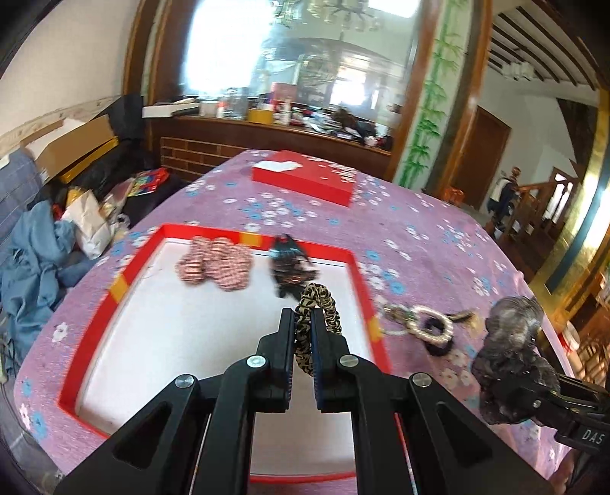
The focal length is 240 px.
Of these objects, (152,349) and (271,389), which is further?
(152,349)

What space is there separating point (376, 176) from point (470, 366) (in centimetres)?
82.9

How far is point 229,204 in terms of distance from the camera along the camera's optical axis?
0.410 meters

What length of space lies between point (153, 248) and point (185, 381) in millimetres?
245

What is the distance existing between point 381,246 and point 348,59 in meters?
0.909

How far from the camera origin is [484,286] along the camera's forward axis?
37.5 centimetres

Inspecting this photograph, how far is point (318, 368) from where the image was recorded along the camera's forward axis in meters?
0.078

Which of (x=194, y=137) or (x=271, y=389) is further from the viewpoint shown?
(x=194, y=137)

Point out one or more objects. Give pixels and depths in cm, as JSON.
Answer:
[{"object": "open red box", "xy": [122, 280], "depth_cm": 18.8}, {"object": "leopard-print scrunchie", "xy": [320, 302], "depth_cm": 13.1}, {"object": "red plaid scrunchie", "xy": [215, 263], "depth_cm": 22.9}, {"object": "red box lid", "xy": [305, 181], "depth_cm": 49.6}, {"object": "table", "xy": [209, 206], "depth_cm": 38.8}, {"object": "dark hair clip", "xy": [290, 267], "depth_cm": 25.5}]

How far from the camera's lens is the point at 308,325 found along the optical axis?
0.400 feet

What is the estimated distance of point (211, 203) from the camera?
0.395 meters

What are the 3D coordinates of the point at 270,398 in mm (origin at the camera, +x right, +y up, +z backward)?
(-11, -48, -67)

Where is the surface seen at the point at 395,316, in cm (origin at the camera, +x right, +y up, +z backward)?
(11.6, -7.7, -27.1)

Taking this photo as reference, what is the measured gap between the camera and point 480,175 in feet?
11.495

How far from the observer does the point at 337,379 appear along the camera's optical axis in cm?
7.3

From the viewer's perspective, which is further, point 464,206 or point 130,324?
point 464,206

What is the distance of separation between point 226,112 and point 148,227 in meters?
0.750

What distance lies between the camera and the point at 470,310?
0.306 m
